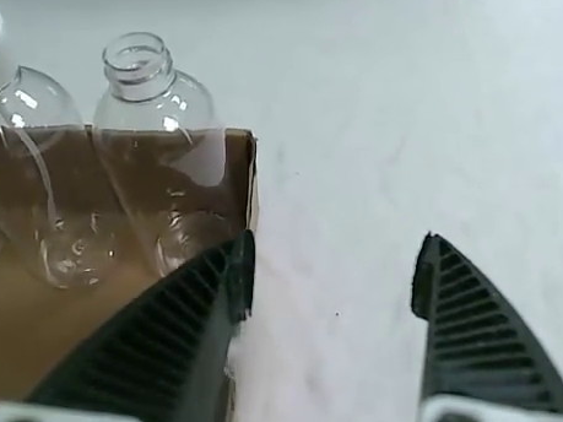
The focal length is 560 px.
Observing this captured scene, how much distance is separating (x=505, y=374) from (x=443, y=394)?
0.012m

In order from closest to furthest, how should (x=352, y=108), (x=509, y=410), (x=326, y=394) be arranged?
(x=509, y=410) < (x=326, y=394) < (x=352, y=108)

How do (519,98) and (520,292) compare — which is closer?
(520,292)

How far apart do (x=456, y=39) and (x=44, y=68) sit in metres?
0.251

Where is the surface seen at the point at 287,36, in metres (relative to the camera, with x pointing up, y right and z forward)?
(0.110, 0.004, 0.343)

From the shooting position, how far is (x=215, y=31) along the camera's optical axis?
0.348 m

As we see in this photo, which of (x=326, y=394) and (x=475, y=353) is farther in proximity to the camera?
(x=326, y=394)

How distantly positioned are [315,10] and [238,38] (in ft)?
0.185

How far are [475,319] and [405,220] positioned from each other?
0.159 meters

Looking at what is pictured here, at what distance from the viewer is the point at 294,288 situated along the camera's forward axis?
0.790ft

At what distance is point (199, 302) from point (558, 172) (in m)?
0.225

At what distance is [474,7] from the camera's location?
0.352m

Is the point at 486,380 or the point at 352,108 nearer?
the point at 486,380

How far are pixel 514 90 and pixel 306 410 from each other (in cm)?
20.9

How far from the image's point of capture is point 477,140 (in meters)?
0.289

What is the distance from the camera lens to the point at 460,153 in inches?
11.15

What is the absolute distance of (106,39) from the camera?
0.346 meters

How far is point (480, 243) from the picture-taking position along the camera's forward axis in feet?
0.828

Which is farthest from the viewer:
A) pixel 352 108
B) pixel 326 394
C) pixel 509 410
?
pixel 352 108

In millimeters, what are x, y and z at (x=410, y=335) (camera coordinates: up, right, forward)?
(-50, 51, 228)

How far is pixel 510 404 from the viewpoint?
84 millimetres

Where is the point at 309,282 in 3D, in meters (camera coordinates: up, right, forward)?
(-0.031, 0.012, 0.242)

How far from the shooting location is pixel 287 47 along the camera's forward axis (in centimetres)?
33.6
